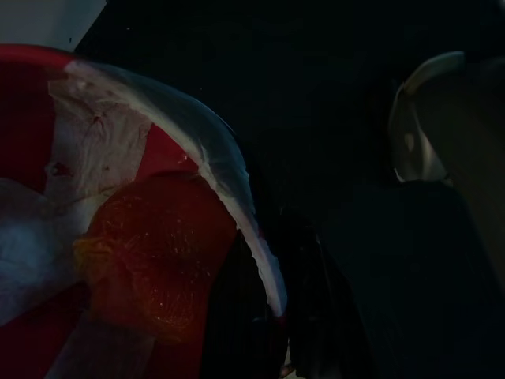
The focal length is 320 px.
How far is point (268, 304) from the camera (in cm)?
6.5
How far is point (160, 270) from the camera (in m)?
0.101
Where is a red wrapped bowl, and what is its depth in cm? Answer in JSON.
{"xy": [119, 238], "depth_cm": 10.6}
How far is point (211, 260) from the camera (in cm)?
10.1
